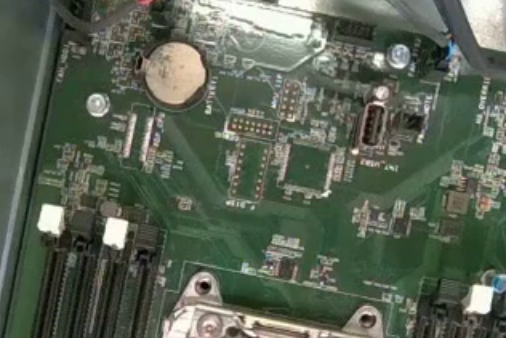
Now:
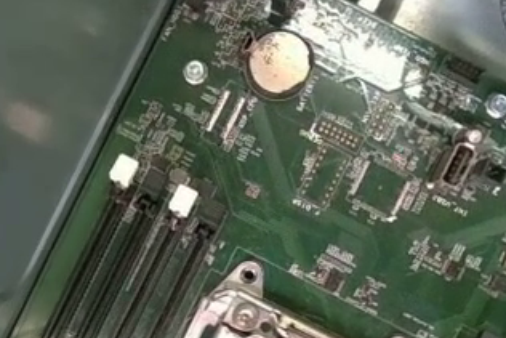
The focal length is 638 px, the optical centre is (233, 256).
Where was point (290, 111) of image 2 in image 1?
[199, 117]
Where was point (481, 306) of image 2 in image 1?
[437, 254]
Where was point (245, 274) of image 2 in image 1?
[200, 286]
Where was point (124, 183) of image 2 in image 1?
[55, 231]
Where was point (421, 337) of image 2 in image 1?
[387, 299]
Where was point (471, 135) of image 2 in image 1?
[378, 92]
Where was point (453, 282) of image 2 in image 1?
[404, 238]
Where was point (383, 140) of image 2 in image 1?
[297, 119]
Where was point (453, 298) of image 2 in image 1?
[408, 254]
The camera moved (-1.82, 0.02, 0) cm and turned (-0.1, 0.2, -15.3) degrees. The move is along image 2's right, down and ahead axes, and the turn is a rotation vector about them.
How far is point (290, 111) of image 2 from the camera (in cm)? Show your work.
Same point in image 1: (199, 117)
Lens distortion: small
Without the rotation = (199, 117) rotated by (0.1, -0.2, 15.3) degrees = (235, 111)
Disparity in x = 235 − 290 = -55 px
Pixels from centre = 235 − 233 = 2 px
Depth = (focal length × move right − pixels from centre × move ahead) ÷ disparity = (638 × (-1.82) − 2 × 0) ÷ (-55) = (-1161.16 − 0) ÷ (-55) = -1161.16 ÷ (-55) = 21.1 cm
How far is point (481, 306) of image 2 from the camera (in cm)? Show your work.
Same point in image 1: (437, 254)
Lens distortion: small
Without the rotation = (437, 254) rotated by (0.1, -0.2, 15.3) degrees = (428, 306)
Disparity in x = 428 − 481 = -53 px
Pixels from centre = 428 − 233 = 195 px
Depth = (focal length × move right − pixels from centre × move ahead) ÷ disparity = (638 × (-1.82) − 195 × 0) ÷ (-53) = (-1161.16 − 0) ÷ (-53) = -1161.16 ÷ (-53) = 21.9 cm
